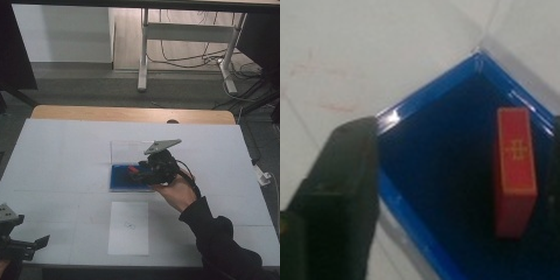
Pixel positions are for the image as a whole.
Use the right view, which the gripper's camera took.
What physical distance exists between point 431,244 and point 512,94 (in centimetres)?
7.8

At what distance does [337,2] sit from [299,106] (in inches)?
3.01

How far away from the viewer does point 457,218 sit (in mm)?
176

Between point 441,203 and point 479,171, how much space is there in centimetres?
2.2

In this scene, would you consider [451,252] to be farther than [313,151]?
No

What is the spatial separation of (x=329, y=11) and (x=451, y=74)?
0.099m

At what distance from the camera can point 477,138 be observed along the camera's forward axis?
0.633 ft

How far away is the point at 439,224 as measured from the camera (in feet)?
0.574

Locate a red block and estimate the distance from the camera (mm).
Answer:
(516, 169), 143 mm

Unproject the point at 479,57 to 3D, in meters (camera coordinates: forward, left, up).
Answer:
(0.213, -0.029, 0.040)

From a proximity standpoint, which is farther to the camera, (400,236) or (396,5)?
(396,5)

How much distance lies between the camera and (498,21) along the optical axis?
9.74 inches

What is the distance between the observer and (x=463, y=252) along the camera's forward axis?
168 mm

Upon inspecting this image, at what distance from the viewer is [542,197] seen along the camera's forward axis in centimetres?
17.6

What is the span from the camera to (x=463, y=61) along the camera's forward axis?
214 mm

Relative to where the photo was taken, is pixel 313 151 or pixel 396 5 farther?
pixel 396 5

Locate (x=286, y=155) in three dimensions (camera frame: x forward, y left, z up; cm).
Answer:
(21.6, 6.5, -0.7)

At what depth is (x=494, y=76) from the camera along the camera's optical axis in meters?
0.207
